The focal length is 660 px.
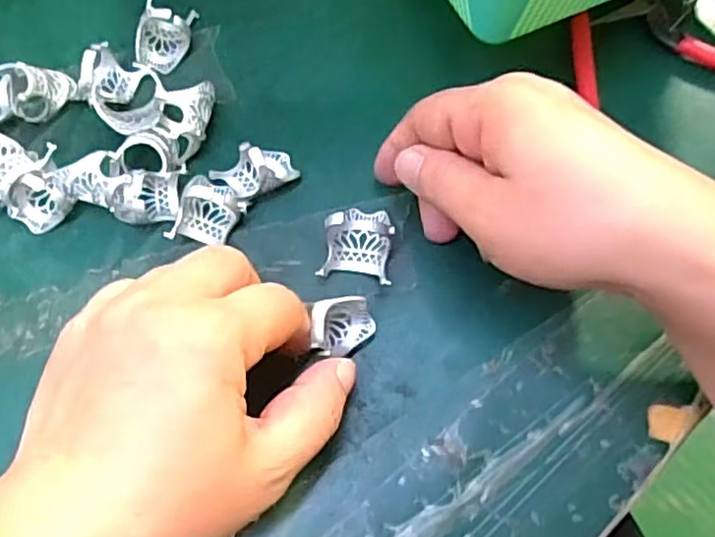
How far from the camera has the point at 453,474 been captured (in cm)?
25.0

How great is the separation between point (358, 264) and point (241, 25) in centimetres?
14.0

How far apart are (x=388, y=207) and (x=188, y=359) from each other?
0.423 ft

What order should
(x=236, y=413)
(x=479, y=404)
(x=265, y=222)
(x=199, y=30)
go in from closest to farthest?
1. (x=236, y=413)
2. (x=479, y=404)
3. (x=265, y=222)
4. (x=199, y=30)

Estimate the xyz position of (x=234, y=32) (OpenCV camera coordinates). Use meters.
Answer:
(-0.060, -0.115, 0.320)

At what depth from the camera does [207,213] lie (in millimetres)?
283

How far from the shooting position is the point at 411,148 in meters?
0.254

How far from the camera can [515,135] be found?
209 mm

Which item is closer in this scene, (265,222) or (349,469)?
(349,469)

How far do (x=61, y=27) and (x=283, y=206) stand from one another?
152 millimetres

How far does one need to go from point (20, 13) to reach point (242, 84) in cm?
12.3

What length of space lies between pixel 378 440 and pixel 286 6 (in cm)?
21.2

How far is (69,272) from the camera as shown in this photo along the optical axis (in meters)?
0.281

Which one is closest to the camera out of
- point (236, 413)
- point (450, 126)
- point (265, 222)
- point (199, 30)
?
point (236, 413)

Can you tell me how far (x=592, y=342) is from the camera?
26.6cm

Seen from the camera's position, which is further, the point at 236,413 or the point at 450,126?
the point at 450,126

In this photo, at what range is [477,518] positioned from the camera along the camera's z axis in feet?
0.805

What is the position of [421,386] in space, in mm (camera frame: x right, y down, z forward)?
(25, 46, 262)

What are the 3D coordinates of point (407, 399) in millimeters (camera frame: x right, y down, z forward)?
(20, 51, 261)

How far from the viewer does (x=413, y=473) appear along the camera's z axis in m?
0.251

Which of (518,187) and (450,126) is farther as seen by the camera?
(450,126)

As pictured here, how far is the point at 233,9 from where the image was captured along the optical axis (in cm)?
32.5

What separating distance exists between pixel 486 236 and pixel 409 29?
14.4 cm
